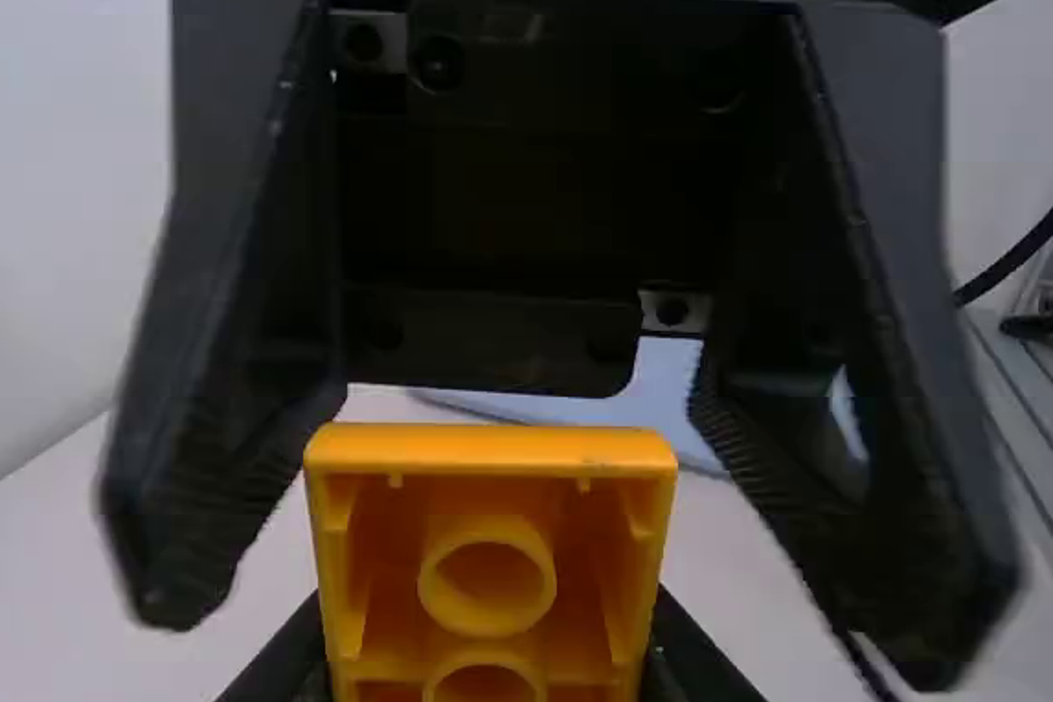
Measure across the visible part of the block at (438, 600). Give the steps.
Real span ~ 3.3 cm
Edge pixels: (320, 600), (655, 600)
Span in pixels = 655 - 320 = 335 px
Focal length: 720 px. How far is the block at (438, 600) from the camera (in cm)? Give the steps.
Depth = focal length * real span / span in pixels = 720 * 3.3 / 335 = 7.1 cm
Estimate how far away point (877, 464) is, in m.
0.058
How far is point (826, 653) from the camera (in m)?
0.402
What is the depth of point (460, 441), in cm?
6.9
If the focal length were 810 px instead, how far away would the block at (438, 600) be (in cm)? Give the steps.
Depth = focal length * real span / span in pixels = 810 * 3.3 / 335 = 8.0 cm
